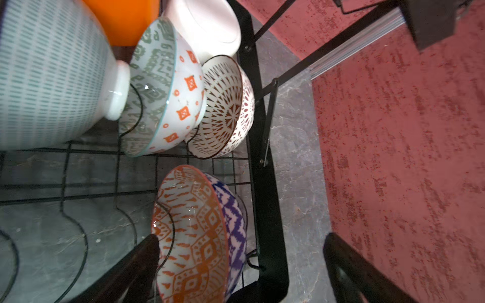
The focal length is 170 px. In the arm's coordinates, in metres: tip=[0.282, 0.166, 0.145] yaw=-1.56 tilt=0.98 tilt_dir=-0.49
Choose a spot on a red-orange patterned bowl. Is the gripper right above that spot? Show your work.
Red-orange patterned bowl: pixel (191, 236)
Going straight down, the gripper lands at: (222, 241)
Gap right in the picture ≈ 0.019 m, after correcting for the viewing angle (in raw pixels, the point is left of the landing spot)
Gap up in the picture ≈ -0.007 m, after correcting for the viewing angle (in raw pixels, the point is above the landing spot)
Picture right, in the arm's axes = (cos(yaw), sin(yaw)) = (cos(-1.56), sin(-1.56)) = (0.011, -1.000)
Picture up, in the arm's axes = (-sin(yaw), cos(yaw)) = (1.000, 0.011)
Move = gap right × picture right + gap up × picture up = 0.019 × (0.011, -1.000) + (-0.007) × (1.000, 0.011) = (-0.007, -0.019) m
Goal = tip + move = (0.282, 0.166) + (-0.007, -0.019) = (0.275, 0.147) m
Distance to move = √((-0.007)² + (-0.019)²) = 0.02025 m
Lined up (within 0.02 m)? 0.02025 ≥ 0.02, so no
